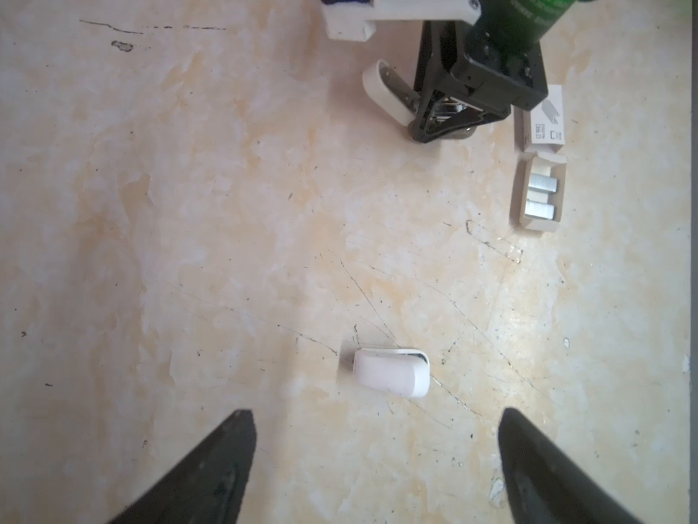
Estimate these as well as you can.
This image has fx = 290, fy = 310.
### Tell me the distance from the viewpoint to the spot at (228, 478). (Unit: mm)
~85 millimeters

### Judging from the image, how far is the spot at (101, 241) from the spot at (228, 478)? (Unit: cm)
~28.5 centimeters

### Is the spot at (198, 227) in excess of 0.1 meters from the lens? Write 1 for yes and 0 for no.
1

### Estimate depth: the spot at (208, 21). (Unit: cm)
~30.5 centimeters

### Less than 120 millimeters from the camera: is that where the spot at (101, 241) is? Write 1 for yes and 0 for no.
0

